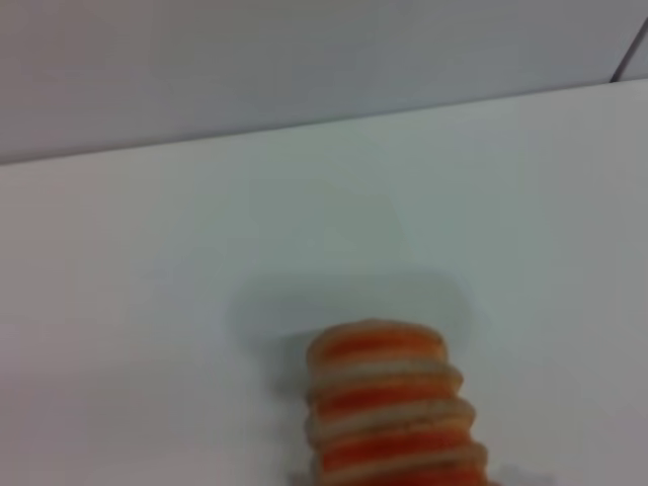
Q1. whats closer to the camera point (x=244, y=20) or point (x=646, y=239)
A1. Point (x=244, y=20).

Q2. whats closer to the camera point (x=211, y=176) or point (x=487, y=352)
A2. Point (x=487, y=352).

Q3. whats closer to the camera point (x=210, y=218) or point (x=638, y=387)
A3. Point (x=638, y=387).

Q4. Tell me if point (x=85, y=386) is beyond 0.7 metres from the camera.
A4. No.

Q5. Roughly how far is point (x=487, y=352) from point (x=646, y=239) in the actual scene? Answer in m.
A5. 0.111 metres.

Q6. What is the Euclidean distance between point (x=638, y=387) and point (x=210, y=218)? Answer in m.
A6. 0.232 metres.

